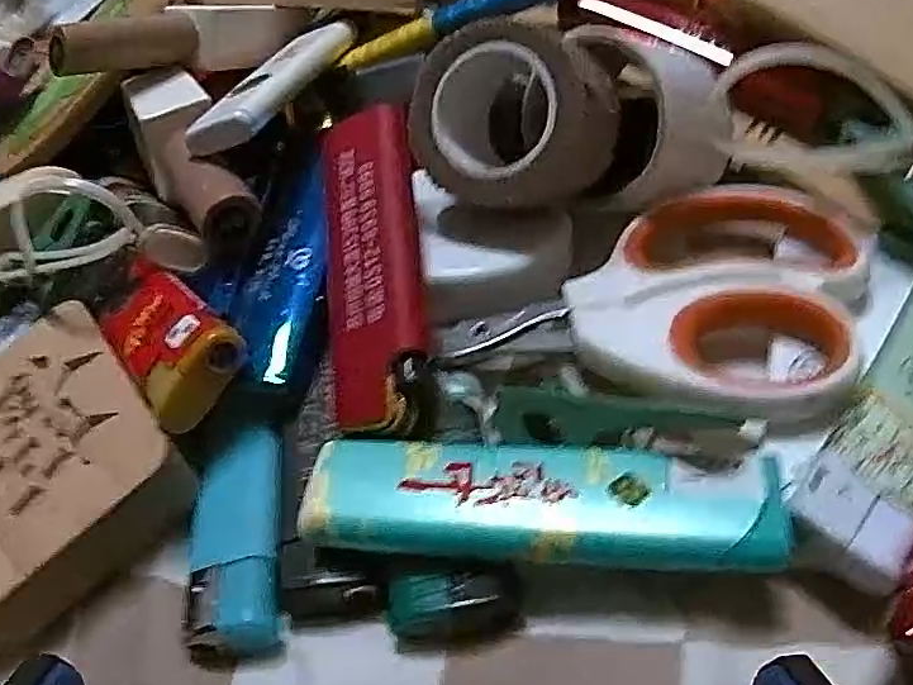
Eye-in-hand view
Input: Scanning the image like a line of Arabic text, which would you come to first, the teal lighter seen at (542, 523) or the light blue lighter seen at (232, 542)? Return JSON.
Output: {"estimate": "the teal lighter"}
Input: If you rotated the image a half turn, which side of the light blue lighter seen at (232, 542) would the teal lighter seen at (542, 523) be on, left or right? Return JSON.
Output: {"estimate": "left"}
